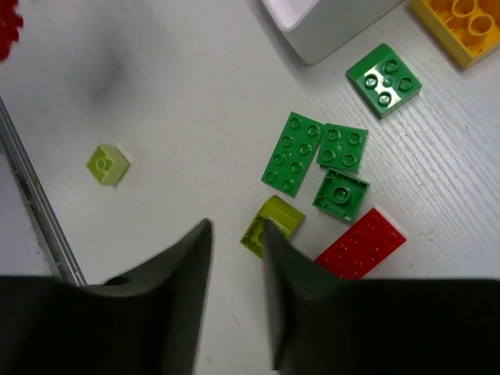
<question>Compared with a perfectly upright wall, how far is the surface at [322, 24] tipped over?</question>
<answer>3 degrees</answer>
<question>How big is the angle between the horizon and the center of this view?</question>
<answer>67 degrees</answer>
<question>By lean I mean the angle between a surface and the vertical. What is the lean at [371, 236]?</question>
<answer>88 degrees</answer>
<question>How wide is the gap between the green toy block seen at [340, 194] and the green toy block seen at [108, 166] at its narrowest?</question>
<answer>20.1 cm</answer>
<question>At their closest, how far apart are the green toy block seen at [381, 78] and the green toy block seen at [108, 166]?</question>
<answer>23.0 cm</answer>
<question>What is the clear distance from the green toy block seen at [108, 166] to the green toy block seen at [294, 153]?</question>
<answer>15.4 cm</answer>
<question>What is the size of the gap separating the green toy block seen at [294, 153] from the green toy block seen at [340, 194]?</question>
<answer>1.6 cm</answer>
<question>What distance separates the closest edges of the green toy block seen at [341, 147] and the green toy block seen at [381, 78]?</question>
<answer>1.2 cm</answer>
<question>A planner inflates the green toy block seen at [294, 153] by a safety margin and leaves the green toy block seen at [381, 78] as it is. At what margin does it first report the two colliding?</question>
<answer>3.5 cm</answer>
